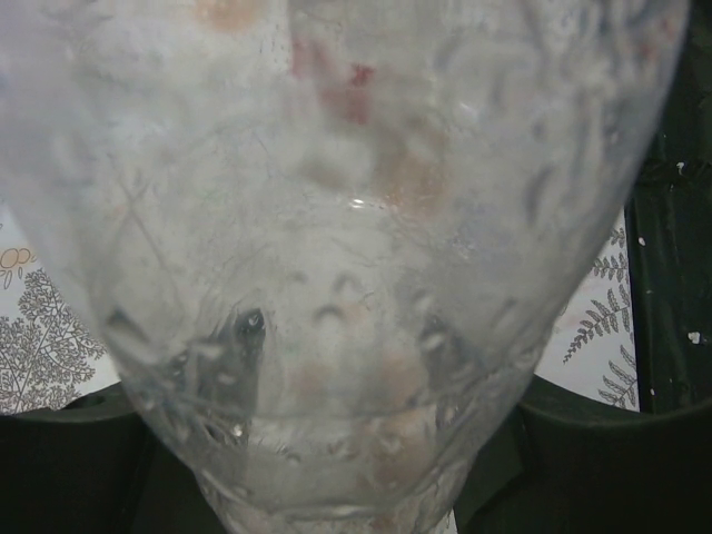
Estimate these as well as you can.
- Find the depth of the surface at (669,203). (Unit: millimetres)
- About 229 mm.
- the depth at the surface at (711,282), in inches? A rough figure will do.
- 9 in.
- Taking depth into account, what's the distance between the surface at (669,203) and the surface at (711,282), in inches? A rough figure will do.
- Somewhere around 2 in.
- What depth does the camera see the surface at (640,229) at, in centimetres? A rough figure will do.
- Somewhere near 23 cm.
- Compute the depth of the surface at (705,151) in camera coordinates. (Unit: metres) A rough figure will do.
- 0.23 m or so.
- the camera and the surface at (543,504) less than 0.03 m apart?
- Nope
